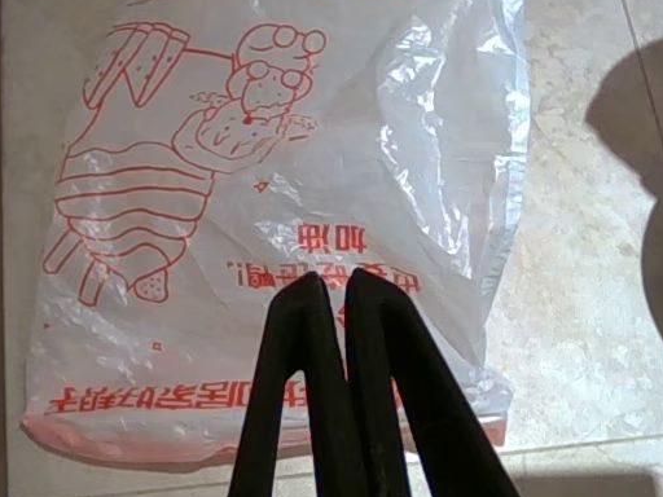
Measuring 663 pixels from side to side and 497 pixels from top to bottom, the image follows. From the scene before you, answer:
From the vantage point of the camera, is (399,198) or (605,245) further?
(605,245)

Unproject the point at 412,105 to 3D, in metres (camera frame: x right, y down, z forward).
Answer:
(0.054, -0.096, 0.599)

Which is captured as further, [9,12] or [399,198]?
[9,12]

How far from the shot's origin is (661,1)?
0.928 meters

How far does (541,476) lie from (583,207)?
0.257 meters

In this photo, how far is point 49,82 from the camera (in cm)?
79.7

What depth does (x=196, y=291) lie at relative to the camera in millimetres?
655

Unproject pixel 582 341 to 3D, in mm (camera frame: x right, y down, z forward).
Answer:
(217, 82, 753)

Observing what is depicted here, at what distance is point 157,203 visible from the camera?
653 mm

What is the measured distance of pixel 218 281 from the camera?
64.6cm

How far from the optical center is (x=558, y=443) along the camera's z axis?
2.351 feet

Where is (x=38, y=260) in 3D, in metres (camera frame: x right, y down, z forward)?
(-0.259, 0.011, 0.734)

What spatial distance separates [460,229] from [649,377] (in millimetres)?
269

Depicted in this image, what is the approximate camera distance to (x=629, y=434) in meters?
0.725

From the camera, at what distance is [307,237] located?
2.033 feet

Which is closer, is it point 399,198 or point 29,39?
point 399,198

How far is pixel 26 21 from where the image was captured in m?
0.826

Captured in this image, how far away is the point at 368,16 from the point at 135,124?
8.03 inches

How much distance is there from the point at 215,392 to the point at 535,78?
454 millimetres

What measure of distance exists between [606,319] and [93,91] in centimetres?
48.7

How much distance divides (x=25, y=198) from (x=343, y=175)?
0.319m
